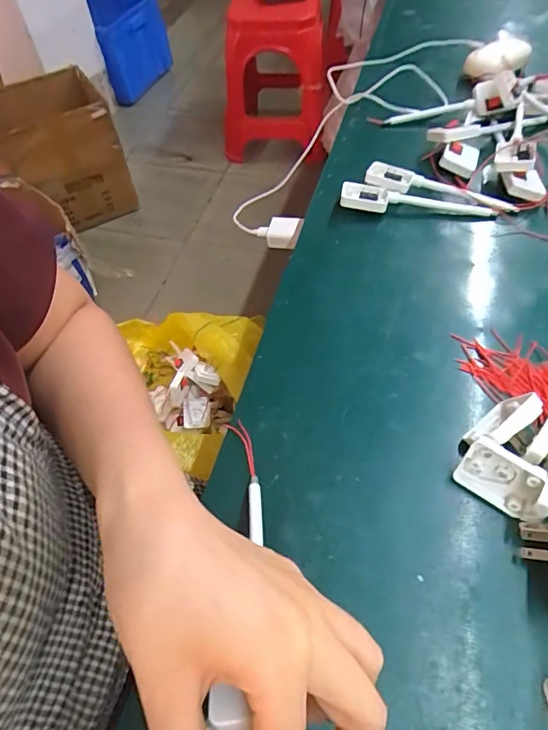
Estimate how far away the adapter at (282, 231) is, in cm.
58.8
